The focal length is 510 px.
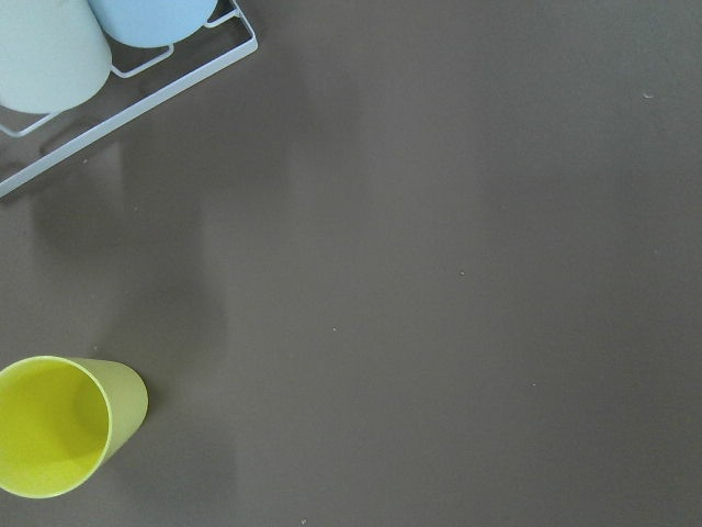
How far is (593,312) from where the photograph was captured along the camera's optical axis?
371 mm

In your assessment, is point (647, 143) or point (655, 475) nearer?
point (655, 475)

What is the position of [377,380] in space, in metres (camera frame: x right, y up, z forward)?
(0.019, -0.081, 0.362)

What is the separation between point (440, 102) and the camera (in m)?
0.384

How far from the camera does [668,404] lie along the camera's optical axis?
0.366 metres

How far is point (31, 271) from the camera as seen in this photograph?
36.3 cm

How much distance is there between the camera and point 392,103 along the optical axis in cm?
38.3

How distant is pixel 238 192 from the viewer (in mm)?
373

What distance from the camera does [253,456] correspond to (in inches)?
13.96

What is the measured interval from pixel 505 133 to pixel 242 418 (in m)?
0.283

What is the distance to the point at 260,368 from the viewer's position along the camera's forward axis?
361 millimetres

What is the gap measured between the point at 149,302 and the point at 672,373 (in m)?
0.380

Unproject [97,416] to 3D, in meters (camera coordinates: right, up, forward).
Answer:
(-0.175, -0.103, 0.350)

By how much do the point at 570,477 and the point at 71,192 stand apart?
411 millimetres

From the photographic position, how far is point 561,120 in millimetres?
385

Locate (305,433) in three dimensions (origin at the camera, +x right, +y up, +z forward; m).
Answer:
(-0.032, -0.116, 0.357)

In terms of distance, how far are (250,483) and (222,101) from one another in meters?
0.275

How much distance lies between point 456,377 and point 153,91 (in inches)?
12.00

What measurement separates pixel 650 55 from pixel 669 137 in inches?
2.62
